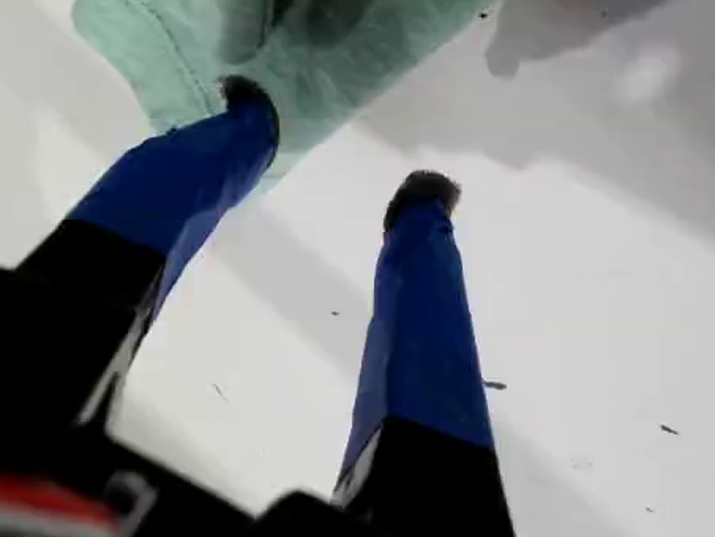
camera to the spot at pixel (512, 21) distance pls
155 mm.
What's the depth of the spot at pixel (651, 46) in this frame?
143 mm.
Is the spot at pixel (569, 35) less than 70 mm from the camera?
No.
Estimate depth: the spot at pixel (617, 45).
146 mm.
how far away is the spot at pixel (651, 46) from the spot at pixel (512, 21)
28 mm.
